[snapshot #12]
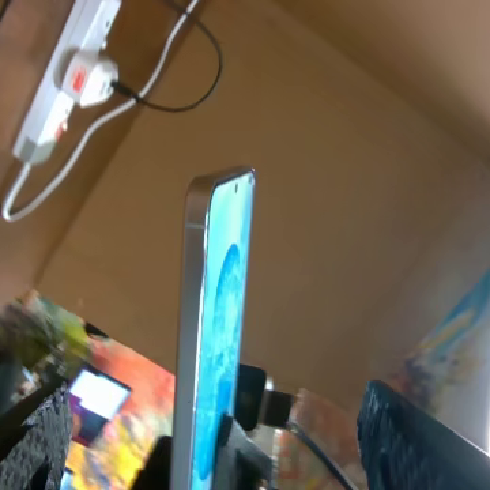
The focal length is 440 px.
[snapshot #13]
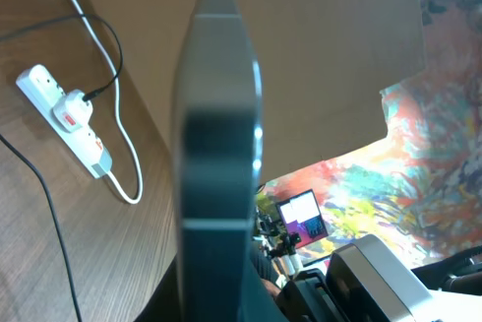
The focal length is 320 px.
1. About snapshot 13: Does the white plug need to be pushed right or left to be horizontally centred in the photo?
Right
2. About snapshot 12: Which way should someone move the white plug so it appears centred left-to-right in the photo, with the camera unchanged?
Right
